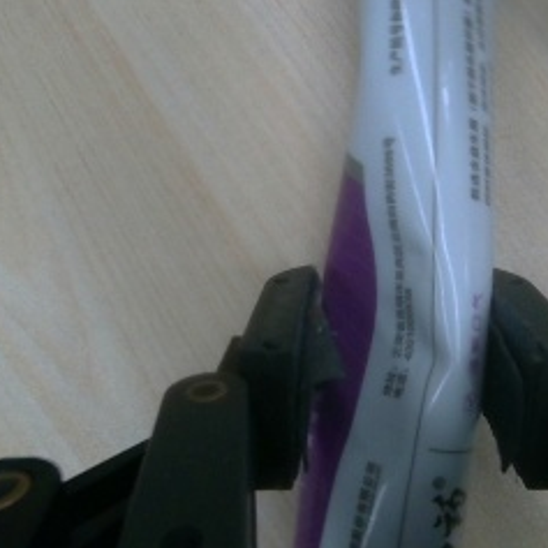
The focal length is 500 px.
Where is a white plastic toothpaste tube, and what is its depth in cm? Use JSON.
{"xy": [410, 260], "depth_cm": 7.4}
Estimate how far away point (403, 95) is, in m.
0.074
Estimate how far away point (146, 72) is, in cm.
12.3
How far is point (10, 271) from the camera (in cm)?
12.0
